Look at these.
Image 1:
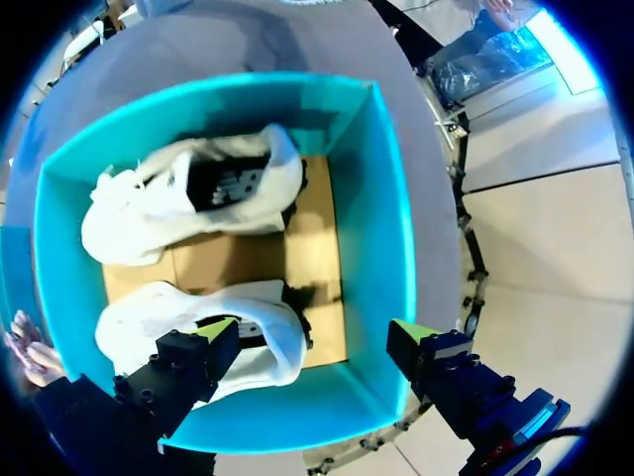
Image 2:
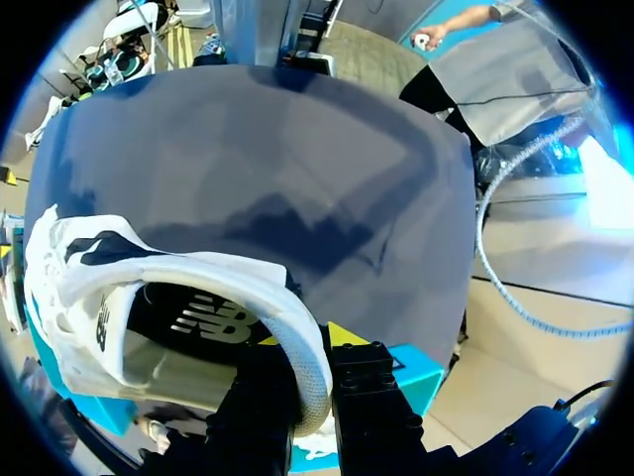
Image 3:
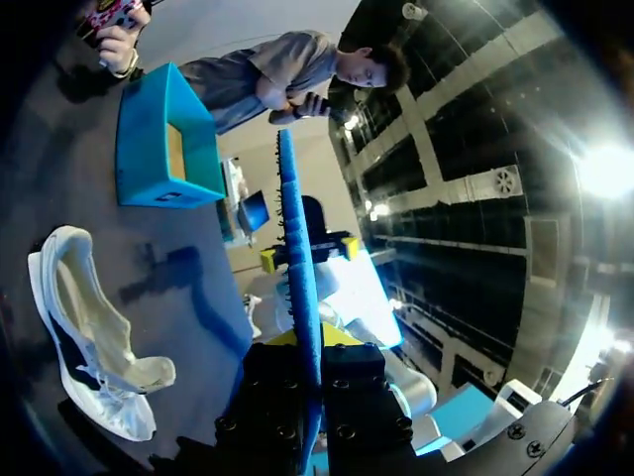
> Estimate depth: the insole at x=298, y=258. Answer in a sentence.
That's 7.3 cm.
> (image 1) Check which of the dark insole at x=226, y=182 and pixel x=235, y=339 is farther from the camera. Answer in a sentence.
It would be the dark insole at x=226, y=182.
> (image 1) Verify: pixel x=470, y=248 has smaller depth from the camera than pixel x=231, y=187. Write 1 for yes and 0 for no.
0
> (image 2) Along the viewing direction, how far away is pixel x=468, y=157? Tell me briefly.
Looks like 50.7 cm.
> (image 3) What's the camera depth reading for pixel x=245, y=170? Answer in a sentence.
It's roughly 239.5 cm from the lens.
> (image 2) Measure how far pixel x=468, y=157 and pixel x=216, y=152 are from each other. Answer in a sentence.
My estimate is 71.4 cm.
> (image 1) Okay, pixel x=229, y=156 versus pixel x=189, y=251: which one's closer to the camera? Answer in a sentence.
That would be pixel x=229, y=156.
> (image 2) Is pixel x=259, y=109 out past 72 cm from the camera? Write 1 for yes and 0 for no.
0
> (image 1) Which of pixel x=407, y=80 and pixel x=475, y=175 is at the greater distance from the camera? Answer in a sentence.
My answer is pixel x=475, y=175.
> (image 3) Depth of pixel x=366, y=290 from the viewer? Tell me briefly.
Approximately 198.8 cm.
